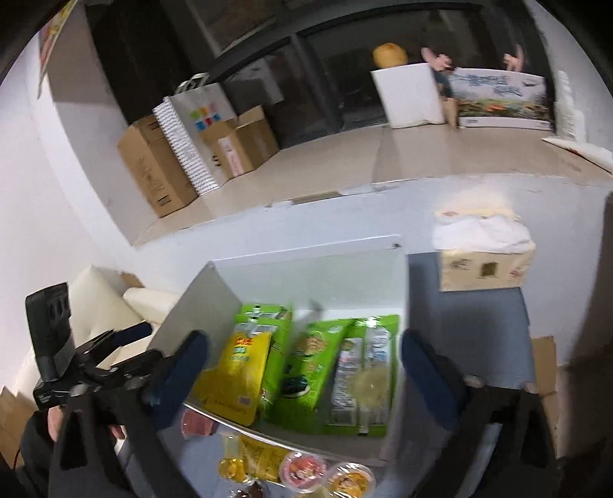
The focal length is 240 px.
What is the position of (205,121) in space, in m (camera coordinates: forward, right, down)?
(0.693, -0.355, -0.526)

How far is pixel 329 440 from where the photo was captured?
0.19 metres

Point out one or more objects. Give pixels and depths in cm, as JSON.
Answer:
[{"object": "blurred pale jelly cup", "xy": [372, 382], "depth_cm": 21.6}, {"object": "tissue box", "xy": [482, 261], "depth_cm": 22.0}]

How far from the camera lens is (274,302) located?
36.3cm

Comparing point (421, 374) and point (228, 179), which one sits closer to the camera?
point (421, 374)

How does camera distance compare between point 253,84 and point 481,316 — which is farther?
point 253,84

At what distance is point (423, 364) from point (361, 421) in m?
0.16

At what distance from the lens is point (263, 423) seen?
0.23m

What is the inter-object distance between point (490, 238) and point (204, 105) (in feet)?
3.08

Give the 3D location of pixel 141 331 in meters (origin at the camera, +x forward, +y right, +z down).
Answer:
(0.235, -0.200, 0.083)

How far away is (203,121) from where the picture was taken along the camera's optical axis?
0.69 m

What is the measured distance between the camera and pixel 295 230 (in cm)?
42.2

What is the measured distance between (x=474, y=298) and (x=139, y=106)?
1404 mm

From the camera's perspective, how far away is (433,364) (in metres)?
0.08

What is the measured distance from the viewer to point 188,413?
24.4 centimetres

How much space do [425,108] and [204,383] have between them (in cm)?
75.1

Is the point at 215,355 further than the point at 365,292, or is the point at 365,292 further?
the point at 215,355

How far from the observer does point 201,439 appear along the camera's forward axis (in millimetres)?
236
